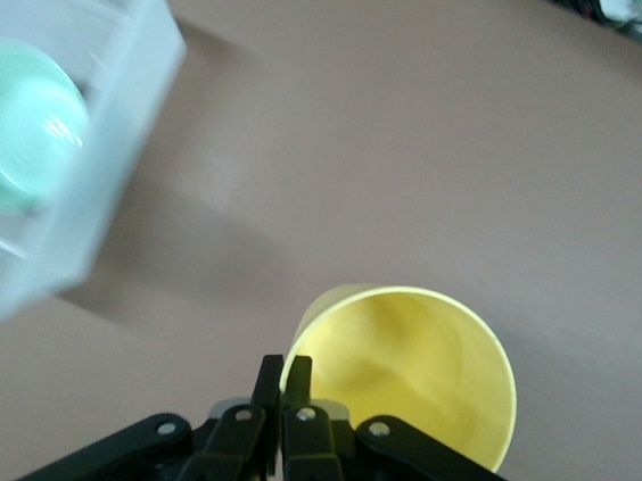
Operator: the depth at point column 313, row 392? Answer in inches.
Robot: 8.6 inches
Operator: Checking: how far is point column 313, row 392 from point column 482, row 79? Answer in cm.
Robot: 28.4 centimetres
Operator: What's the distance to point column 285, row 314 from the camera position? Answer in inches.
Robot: 14.1 inches
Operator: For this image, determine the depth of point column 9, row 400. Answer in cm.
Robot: 35.7 centimetres
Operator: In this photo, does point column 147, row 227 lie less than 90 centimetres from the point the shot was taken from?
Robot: Yes
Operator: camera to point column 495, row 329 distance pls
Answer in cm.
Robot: 36.3 centimetres
